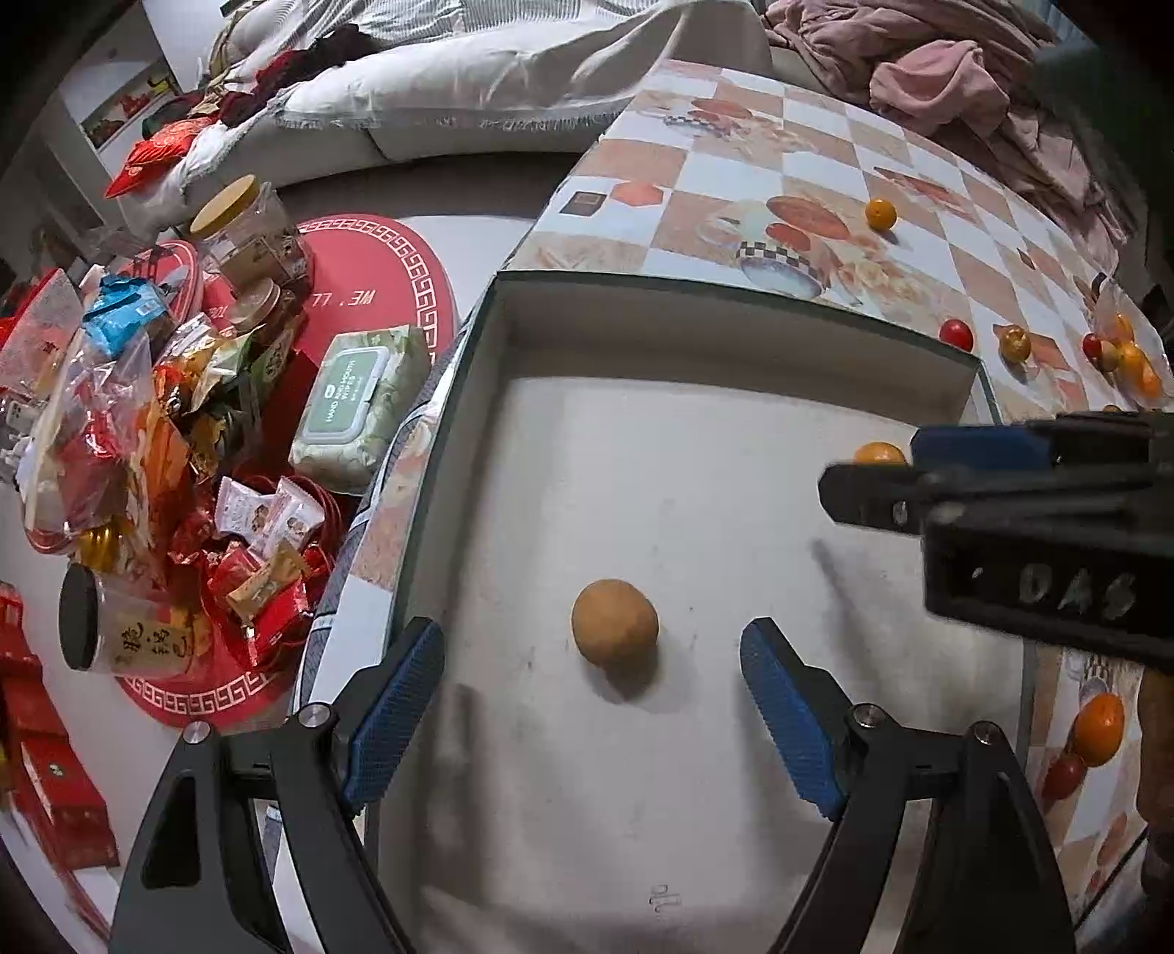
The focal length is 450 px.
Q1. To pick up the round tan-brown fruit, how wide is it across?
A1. 2 centimetres.

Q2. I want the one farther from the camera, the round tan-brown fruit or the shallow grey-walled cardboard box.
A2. The shallow grey-walled cardboard box.

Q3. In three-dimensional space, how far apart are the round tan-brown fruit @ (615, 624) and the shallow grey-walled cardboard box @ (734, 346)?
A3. 12 centimetres.

